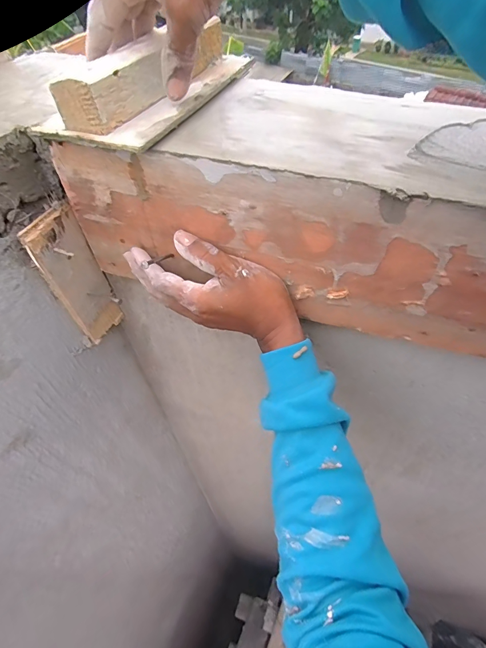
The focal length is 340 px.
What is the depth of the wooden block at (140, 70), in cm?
28.8
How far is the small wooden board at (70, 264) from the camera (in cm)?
37.9
